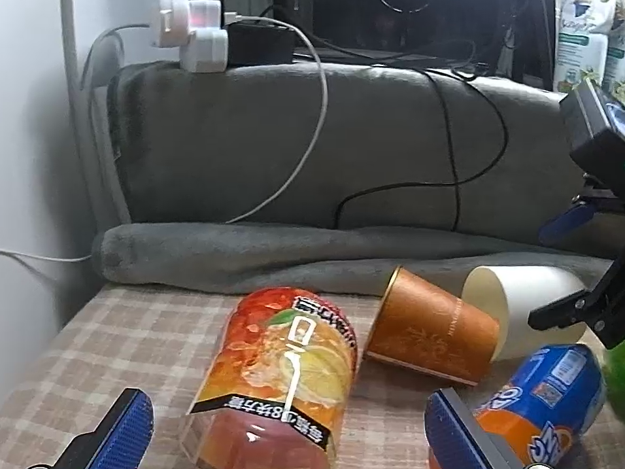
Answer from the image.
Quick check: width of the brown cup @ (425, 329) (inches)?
about 2.1in
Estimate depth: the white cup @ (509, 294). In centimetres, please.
about 24.4cm
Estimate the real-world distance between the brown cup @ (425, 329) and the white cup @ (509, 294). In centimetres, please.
about 6.7cm
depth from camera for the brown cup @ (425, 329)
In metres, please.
about 0.243m
